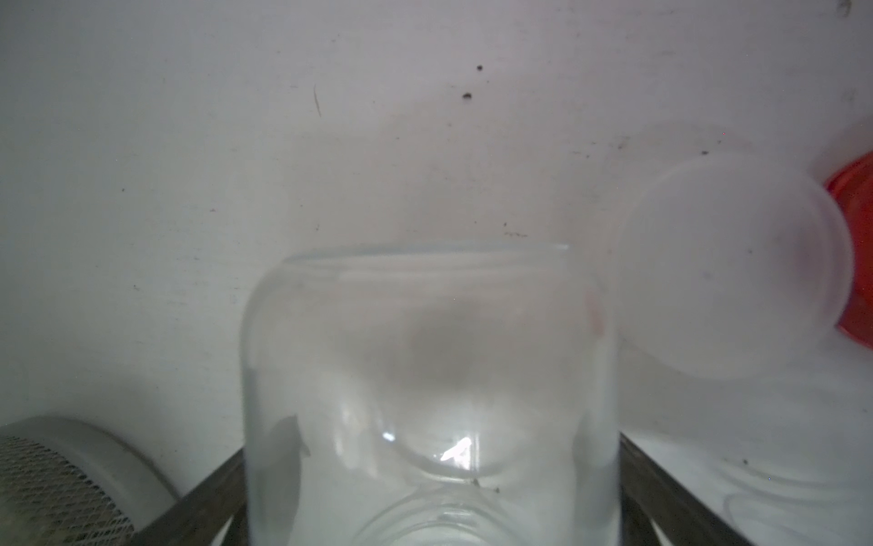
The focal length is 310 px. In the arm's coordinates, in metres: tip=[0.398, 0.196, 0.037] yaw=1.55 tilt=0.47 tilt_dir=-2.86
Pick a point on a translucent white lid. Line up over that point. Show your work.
Translucent white lid: pixel (737, 264)
Where the gripper would land: (452, 404)
Error right in the picture: about 0.098 m
Error up in the picture: about 0.053 m
Picture right, in the arm's axes = (cos(yaw), sin(yaw)) = (cos(1.55), sin(1.55)) = (0.021, 1.000)
Picture up, in the arm's axes = (-sin(yaw), cos(yaw)) = (-1.000, 0.021)
Move = error right * picture right + error up * picture up = 0.098 * (0.021, 1.000) + 0.053 * (-1.000, 0.021) = (-0.051, 0.099) m
Target = tip + move = (0.398, 0.196) + (-0.051, 0.099) = (0.347, 0.295) m
Distance to move = sqrt((-0.051)^2 + 0.099^2) = 0.111 m
Already lined up (within 0.02 m)? 0.111 >= 0.02, so no
